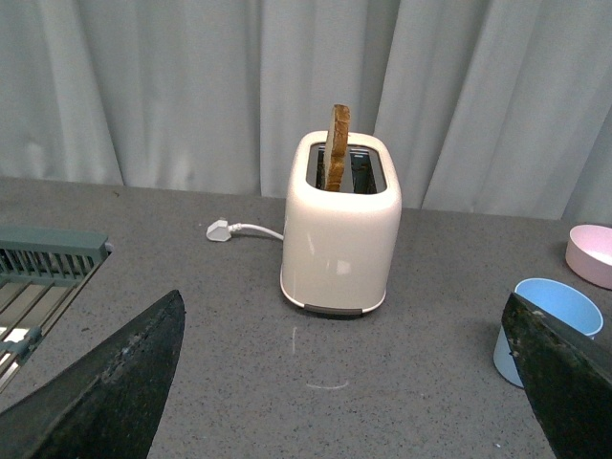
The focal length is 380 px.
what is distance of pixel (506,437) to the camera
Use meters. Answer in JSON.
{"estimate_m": 0.364}
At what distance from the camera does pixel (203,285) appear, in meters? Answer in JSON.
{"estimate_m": 0.519}
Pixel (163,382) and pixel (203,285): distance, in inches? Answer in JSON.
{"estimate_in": 17.5}
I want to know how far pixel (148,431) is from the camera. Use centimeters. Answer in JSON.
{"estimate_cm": 8.3}
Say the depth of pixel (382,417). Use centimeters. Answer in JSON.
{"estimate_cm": 37.4}
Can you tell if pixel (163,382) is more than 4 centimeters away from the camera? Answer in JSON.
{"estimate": true}
